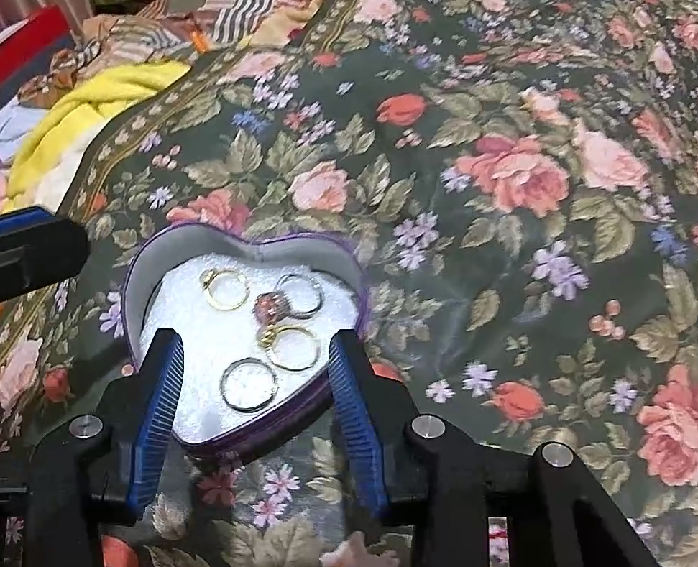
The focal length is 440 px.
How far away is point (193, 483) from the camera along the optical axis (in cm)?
15.6

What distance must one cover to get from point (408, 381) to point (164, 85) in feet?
1.262

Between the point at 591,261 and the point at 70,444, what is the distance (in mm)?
207

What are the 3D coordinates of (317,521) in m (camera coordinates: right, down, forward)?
(-0.008, 0.091, 0.153)

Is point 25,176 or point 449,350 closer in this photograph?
point 449,350

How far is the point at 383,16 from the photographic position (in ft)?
1.442

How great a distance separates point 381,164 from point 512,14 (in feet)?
1.372

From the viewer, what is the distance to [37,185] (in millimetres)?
292

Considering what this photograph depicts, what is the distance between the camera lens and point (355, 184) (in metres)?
0.231

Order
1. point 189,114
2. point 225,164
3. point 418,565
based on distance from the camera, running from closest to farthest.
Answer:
point 418,565, point 225,164, point 189,114

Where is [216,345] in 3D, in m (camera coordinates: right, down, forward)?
(-0.051, 0.025, 0.168)

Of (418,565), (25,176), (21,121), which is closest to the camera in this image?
(418,565)

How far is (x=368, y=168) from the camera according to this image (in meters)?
0.233

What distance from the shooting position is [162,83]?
0.396 metres

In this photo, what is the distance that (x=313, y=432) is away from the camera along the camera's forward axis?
0.564 ft

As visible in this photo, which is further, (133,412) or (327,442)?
(327,442)

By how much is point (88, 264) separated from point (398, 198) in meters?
0.170

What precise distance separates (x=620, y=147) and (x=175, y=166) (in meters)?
0.281

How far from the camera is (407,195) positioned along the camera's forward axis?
221 millimetres

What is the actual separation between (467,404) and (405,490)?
113 mm

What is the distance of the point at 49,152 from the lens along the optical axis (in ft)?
1.152

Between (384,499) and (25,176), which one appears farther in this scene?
(25,176)

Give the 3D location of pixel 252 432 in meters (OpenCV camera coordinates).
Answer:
(-0.032, 0.053, 0.147)
